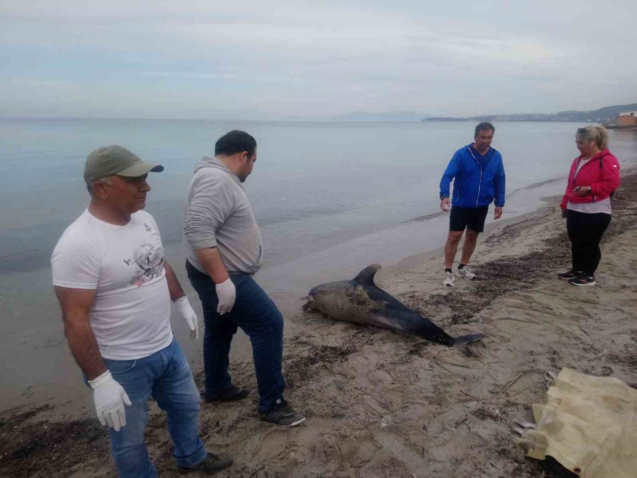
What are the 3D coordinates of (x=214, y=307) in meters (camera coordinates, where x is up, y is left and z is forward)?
(-0.53, 0.81, 3.29)

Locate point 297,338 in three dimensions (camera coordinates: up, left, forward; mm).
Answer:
(-1245, 265, 5289)

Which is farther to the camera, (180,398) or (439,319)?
(439,319)

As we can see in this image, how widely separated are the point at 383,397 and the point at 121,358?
2331 millimetres

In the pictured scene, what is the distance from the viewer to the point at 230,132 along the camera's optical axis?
325 cm

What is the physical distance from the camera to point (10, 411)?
13.6 ft

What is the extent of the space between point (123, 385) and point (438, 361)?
119 inches

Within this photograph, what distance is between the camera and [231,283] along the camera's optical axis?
2957mm

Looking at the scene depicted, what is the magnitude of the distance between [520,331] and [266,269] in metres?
5.13

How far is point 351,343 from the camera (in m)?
4.94

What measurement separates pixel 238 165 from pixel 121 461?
2.02 m

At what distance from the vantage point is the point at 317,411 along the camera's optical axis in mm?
3602

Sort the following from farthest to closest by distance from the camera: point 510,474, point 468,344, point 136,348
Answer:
point 468,344
point 510,474
point 136,348

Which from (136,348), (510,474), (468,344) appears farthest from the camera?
(468,344)

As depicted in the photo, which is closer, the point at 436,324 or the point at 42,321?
the point at 436,324

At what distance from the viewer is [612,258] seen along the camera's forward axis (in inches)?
276

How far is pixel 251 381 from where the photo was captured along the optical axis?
169 inches

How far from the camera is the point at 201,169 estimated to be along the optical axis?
3041 millimetres

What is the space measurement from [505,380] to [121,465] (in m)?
3.23

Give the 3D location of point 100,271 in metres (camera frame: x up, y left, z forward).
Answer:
(-0.16, 1.10, 2.13)

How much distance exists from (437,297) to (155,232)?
4560 mm

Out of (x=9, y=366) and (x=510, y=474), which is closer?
(x=510, y=474)

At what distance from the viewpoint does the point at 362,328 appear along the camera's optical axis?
539 cm
